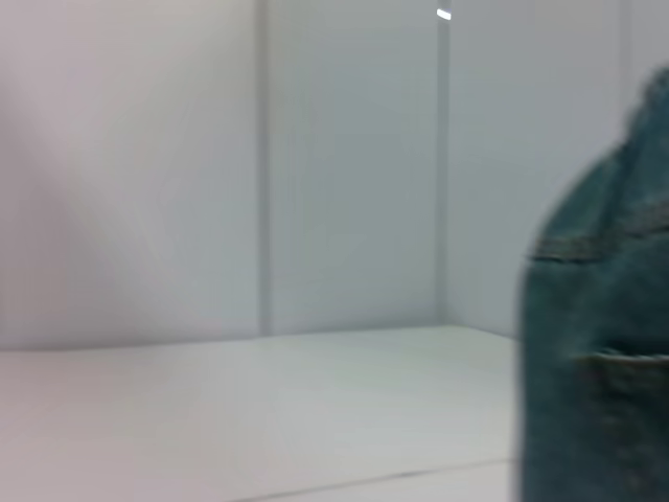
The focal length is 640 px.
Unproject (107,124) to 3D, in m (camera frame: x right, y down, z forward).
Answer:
(-0.317, -0.187, 0.921)

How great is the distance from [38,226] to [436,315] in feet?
2.34

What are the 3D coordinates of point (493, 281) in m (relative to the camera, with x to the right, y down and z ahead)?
(0.303, 0.049, 1.165)

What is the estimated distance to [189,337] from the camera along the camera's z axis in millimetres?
1010

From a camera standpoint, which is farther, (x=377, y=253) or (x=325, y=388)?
(x=377, y=253)

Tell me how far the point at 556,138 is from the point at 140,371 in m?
0.73

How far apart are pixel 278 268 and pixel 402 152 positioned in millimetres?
315

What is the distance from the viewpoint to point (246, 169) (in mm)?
1021

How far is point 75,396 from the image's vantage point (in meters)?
0.69

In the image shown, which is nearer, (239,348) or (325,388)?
(325,388)

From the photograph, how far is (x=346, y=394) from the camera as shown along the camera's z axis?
718 mm

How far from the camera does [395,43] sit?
1.12 metres

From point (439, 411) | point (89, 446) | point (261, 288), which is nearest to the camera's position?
point (89, 446)

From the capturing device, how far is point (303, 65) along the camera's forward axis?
104.4cm

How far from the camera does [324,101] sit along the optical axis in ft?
3.51

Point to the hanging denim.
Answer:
(606, 346)

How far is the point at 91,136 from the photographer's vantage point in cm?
91.4

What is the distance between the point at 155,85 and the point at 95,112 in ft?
0.31
